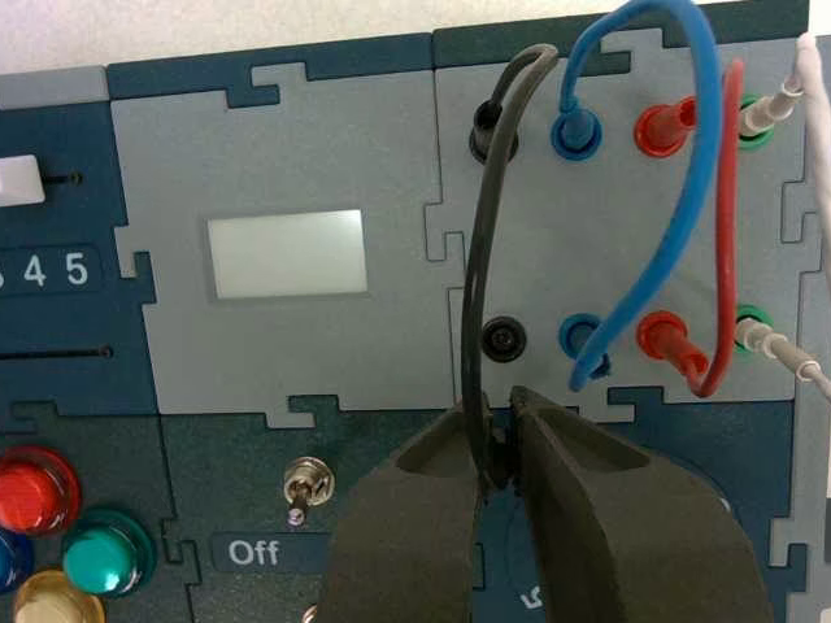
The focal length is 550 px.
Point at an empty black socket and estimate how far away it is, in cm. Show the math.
Location: (503, 340)
Edges: (504, 317), (504, 362)
Size in the image = 362 − 317 = 45 px
Real size ≈ 1.4 cm
Depth = focal length × real size / size in the image = 550 × 1.4 / 45 = 17.1 cm
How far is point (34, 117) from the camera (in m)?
0.169
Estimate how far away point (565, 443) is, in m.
0.102
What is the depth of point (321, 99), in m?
0.160
